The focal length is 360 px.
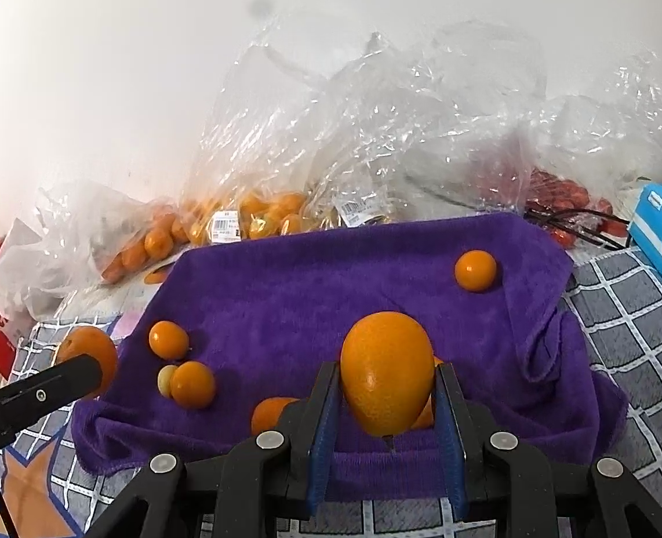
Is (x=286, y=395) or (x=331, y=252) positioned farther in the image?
(x=331, y=252)

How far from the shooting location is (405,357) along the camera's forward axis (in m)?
0.102

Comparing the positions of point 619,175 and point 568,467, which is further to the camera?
point 619,175

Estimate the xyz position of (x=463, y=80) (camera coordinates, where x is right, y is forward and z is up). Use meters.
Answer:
(0.081, 0.197, 0.124)

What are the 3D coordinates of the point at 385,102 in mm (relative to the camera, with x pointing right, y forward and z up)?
(44, 294, 149)

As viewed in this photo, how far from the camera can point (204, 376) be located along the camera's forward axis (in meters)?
0.231

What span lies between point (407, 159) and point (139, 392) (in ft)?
0.973

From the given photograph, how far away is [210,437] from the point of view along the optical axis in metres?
0.214

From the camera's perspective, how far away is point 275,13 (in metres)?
0.343

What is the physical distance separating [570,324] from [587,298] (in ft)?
0.234

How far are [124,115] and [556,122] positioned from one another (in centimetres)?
58.4

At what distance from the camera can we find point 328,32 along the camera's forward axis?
1.155ft

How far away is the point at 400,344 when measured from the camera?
0.105 meters

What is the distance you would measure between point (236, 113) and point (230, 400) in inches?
11.35

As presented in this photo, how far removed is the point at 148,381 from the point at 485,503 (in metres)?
0.274

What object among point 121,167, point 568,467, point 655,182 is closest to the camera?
point 568,467

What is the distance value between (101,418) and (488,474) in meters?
0.251

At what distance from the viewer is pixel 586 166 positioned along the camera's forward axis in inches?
11.71

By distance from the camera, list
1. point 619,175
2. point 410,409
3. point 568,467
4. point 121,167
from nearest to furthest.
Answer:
point 568,467 → point 410,409 → point 619,175 → point 121,167

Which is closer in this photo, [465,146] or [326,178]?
[465,146]

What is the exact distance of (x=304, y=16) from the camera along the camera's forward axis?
0.343 metres

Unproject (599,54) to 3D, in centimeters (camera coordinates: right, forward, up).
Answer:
(31.9, 29.2, 27.9)

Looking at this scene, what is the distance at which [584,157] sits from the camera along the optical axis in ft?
0.978
